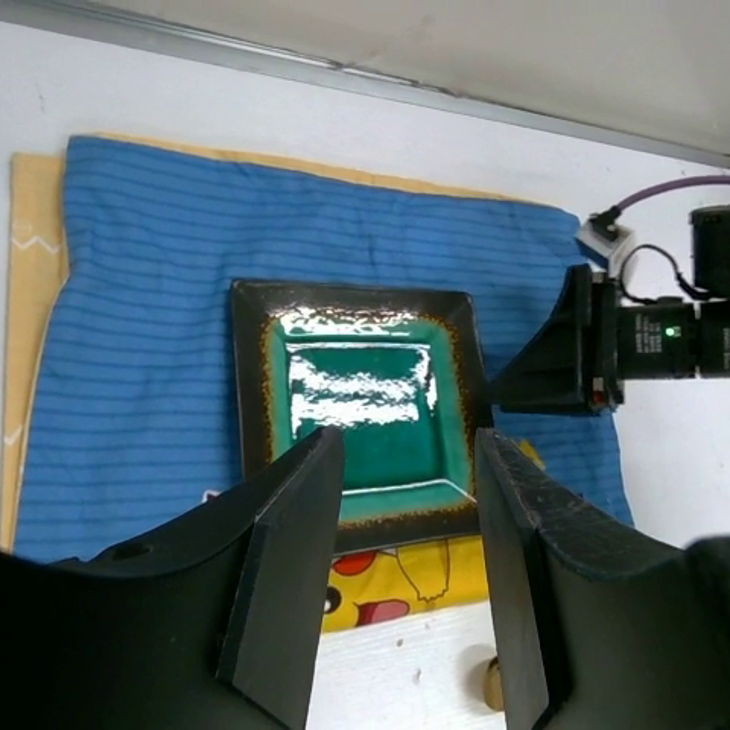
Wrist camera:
How far are the gripper fingertips from the square plate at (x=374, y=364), in inches?
13.1
